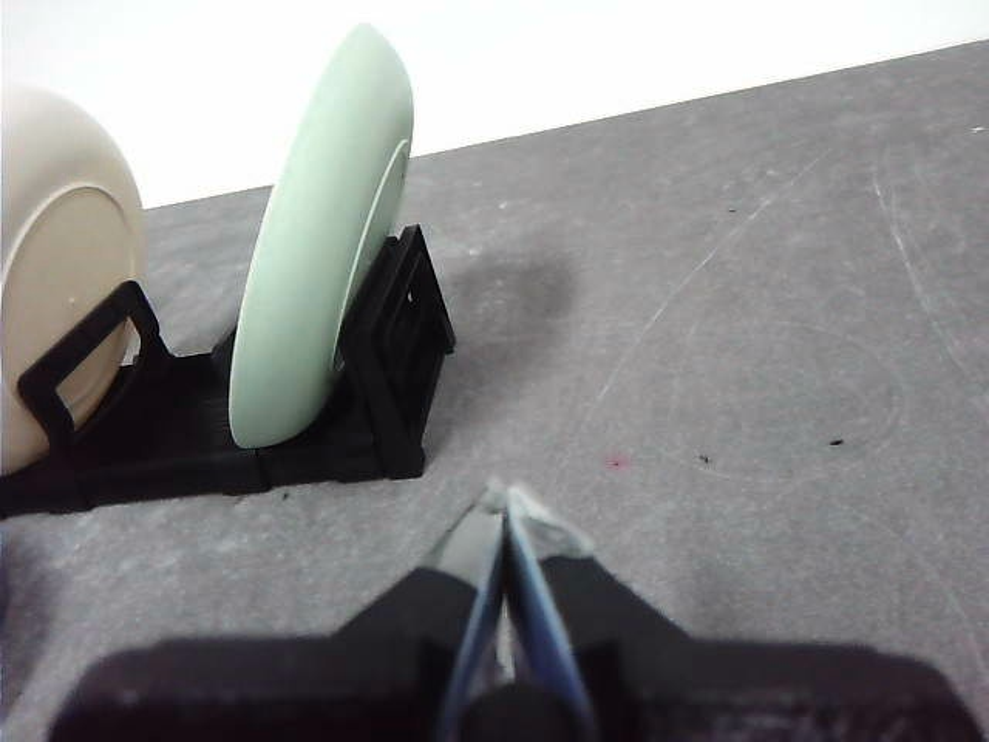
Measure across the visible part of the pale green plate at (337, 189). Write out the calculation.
Real size ≈ 17.6 cm
Edge pixels: (243, 446), (391, 48)
Apparent size = sqrt((391 - 243)^2 + (446 - 48)^2) = 425 px
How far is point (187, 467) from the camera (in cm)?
34.3
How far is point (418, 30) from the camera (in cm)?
70.4
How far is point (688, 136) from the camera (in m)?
0.63
